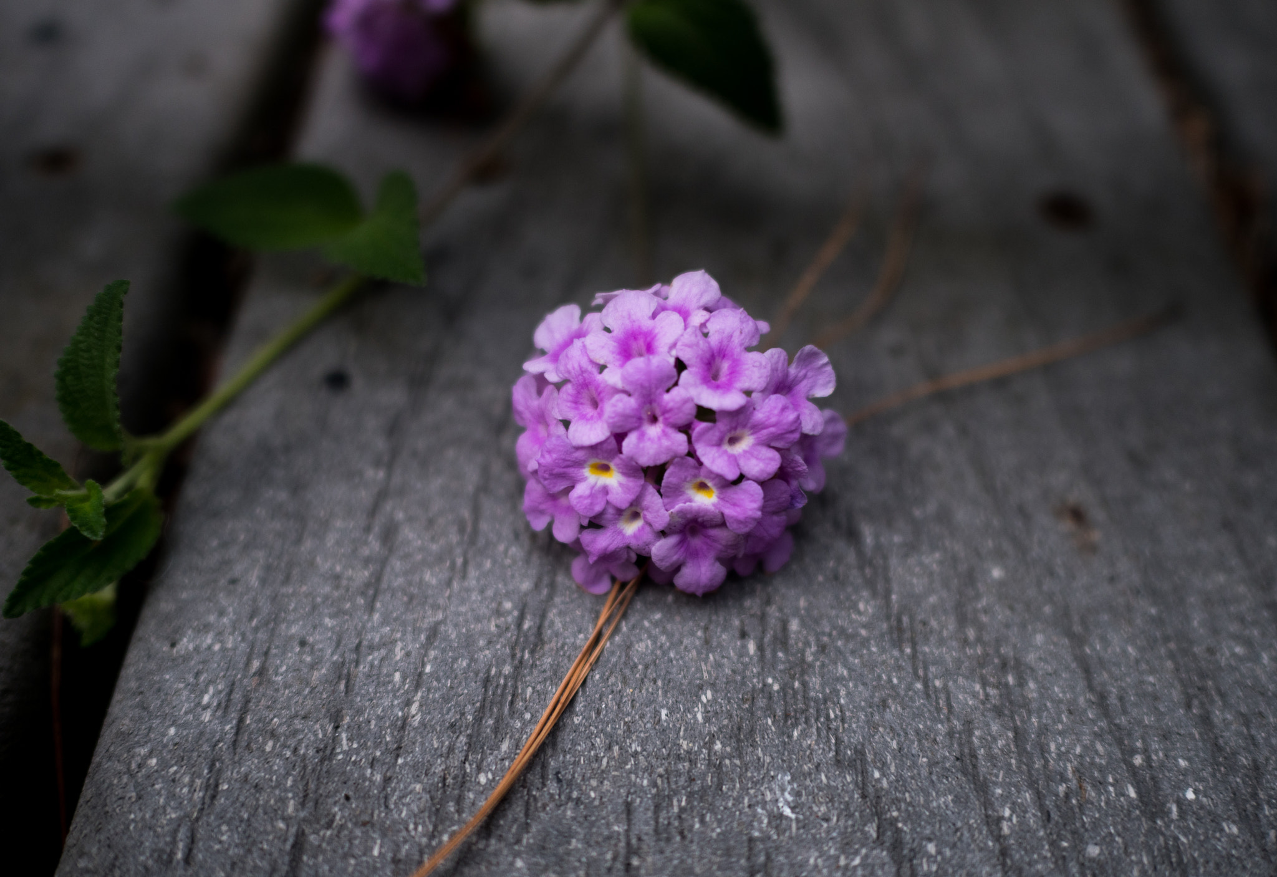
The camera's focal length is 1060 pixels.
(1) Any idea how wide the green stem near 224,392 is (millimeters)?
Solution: 2 mm.
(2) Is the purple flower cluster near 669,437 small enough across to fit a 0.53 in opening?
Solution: Nope.
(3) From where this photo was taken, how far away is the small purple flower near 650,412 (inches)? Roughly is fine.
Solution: 4 in.
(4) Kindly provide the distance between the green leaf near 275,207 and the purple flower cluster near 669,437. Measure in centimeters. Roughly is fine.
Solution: 6 cm.
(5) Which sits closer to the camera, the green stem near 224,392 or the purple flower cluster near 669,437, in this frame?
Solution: The purple flower cluster.
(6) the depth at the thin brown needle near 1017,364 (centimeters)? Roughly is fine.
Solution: 13 cm.
